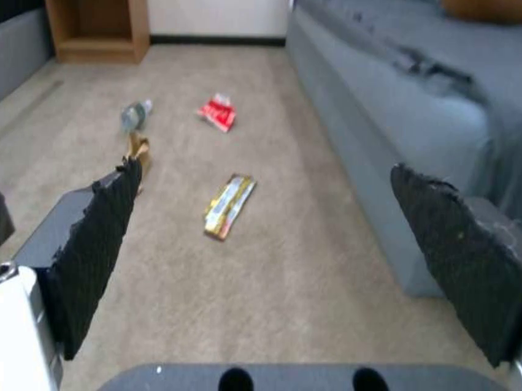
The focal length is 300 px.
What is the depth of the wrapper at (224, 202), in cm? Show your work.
Actual size ≈ 7.2 cm
Opposite edges: (214, 197), (240, 212)
Size in the image = sqrt((240 - 214)^2 + (212 - 197)^2) = 30 px
Depth = focal length * actual size / size in the image = 300 * 7.2 / 30 = 72.0 cm
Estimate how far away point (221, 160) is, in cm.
89.2
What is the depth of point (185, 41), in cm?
179.6
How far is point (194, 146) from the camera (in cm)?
94.6
